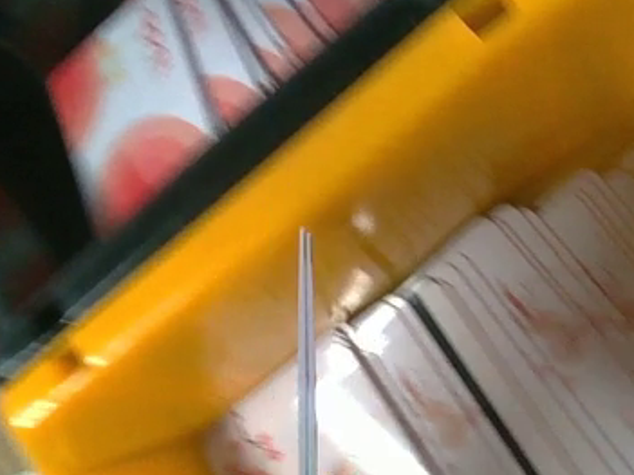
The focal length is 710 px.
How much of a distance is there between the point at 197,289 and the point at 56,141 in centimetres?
13.1

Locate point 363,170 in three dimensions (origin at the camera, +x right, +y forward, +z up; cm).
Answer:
(0.7, 11.0, 1.0)

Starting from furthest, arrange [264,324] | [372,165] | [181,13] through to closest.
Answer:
[181,13] → [264,324] → [372,165]

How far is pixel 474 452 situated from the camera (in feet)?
0.509

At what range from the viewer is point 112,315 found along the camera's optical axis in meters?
0.119

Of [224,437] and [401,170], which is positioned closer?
[401,170]

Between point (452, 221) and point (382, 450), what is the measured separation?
0.184 ft

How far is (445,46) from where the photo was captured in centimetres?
10.5

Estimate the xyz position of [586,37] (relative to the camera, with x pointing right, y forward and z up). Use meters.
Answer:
(0.042, 0.114, 0.032)

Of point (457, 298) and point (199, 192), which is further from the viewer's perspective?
point (457, 298)

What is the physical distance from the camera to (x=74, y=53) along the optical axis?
219 millimetres

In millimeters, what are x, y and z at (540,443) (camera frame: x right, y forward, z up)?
(48, 150, -44)

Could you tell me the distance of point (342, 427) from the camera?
168 mm

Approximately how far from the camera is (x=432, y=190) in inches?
5.26

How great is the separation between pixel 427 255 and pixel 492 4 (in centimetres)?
7.4

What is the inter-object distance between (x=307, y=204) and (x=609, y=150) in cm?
8.3

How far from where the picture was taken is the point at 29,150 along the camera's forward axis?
219 millimetres

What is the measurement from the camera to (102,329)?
0.119 meters

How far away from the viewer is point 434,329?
0.163 metres

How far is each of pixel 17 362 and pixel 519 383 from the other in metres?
0.103

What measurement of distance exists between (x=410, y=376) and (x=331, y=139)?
75 mm

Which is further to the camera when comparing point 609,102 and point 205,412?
point 205,412

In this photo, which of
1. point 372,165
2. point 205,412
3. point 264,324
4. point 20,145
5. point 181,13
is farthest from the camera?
point 20,145
